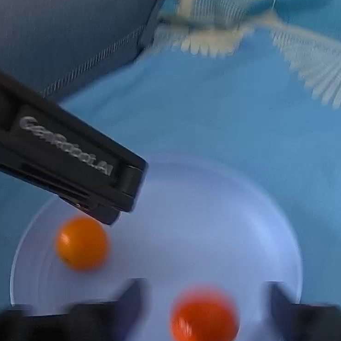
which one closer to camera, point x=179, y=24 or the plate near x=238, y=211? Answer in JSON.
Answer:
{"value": "plate near x=238, y=211"}
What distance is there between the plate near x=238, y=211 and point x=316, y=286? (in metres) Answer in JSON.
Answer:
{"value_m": 0.080}
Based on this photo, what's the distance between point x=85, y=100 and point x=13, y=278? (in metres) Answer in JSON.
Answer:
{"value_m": 0.238}
